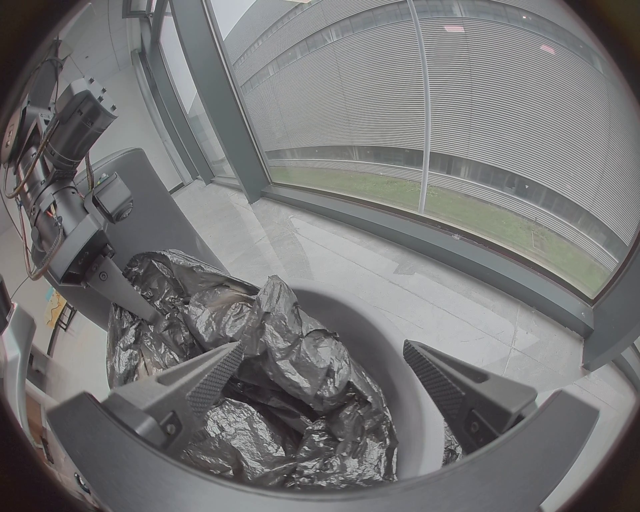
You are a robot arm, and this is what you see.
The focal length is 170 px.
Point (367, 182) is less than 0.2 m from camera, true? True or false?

False.

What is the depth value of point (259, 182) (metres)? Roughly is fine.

Approximately 0.82 m.

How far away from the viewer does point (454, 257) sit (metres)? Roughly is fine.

Approximately 0.33 m.

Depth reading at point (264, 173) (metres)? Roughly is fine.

Approximately 0.82 m.

